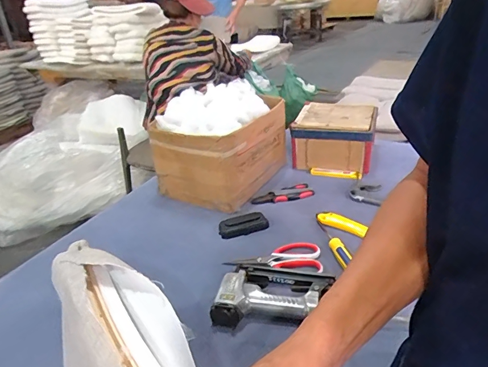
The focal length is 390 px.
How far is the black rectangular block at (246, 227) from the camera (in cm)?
86.3
